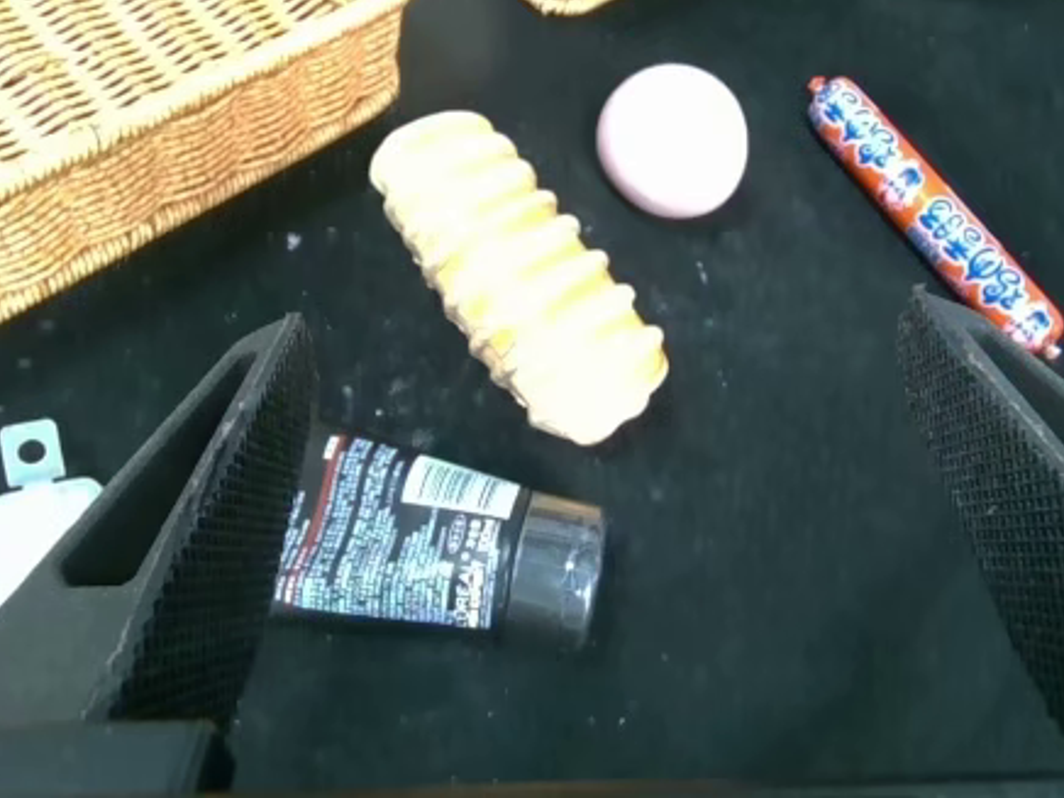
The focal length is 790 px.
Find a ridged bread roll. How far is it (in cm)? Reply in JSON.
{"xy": [538, 306], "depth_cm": 28.9}
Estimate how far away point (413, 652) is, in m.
0.266
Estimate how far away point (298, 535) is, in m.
0.257
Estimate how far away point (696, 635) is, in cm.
29.2
